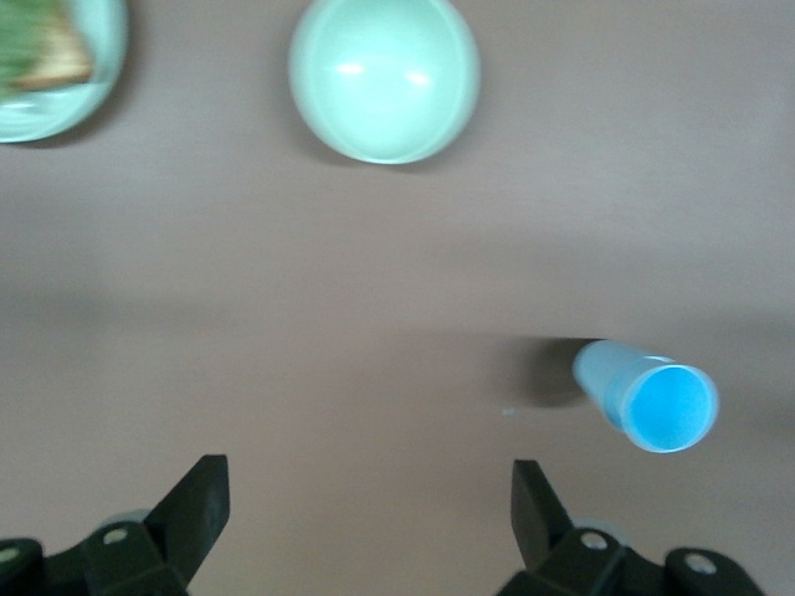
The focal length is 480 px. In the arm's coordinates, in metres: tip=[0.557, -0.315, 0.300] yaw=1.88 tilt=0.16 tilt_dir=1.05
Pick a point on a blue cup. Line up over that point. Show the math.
Blue cup: pixel (658, 400)
Going straight down, the gripper lands at: (355, 303)
Error right in the image: about 0.256 m
Error up in the image: about -0.076 m
Image right, in the arm's axes = (cos(yaw), sin(yaw)) = (cos(1.88), sin(1.88)) = (-0.304, 0.953)
Image up, in the arm's axes = (-sin(yaw), cos(yaw)) = (-0.953, -0.304)
Move = error right * image right + error up * image up = 0.256 * (-0.304, 0.953) + (-0.076) * (-0.953, -0.304) = (-0.005, 0.267) m
New position = tip + move = (0.557, -0.315) + (-0.005, 0.267) = (0.552, -0.048) m
Length of the move = sqrt((-0.005)^2 + 0.267^2) = 0.267 m
Lined up before the move (within 0.02 m)? 0.267 >= 0.02, so no
